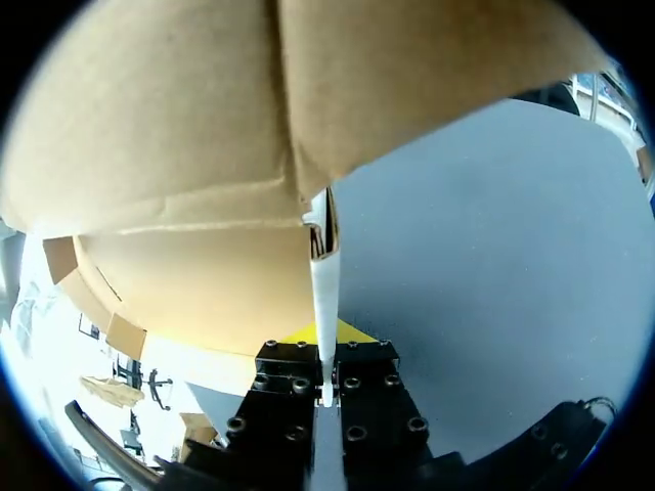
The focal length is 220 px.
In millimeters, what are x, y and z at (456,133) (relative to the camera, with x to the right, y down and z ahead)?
(187, -165, 245)

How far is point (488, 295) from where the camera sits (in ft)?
0.489

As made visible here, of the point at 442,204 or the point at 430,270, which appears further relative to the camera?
the point at 442,204

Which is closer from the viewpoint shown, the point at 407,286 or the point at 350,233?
the point at 407,286

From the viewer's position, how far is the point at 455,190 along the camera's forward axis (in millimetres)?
211

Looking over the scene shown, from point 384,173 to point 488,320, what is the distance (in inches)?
8.78

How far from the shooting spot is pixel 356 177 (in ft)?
0.988

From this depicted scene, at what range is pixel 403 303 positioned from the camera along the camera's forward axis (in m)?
0.189

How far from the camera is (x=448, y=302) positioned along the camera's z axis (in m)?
0.167

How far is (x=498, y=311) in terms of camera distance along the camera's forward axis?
138 millimetres

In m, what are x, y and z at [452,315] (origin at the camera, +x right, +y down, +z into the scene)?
(0.108, 0.061, 0.160)

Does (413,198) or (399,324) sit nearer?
(399,324)

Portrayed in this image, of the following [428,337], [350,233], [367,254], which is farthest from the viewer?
[350,233]

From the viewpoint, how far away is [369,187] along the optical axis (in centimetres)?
27.9

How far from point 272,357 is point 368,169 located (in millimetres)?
282

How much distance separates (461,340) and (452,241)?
95 millimetres

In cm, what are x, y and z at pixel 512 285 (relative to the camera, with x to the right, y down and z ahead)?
(16.3, 3.6, 13.9)

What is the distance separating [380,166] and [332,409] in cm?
30.9

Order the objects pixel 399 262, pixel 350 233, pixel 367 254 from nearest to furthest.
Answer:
pixel 399 262 < pixel 367 254 < pixel 350 233

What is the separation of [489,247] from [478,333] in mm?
83

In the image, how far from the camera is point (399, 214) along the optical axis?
23.6 cm

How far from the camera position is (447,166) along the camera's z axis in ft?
0.756

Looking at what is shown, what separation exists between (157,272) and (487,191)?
31.0cm
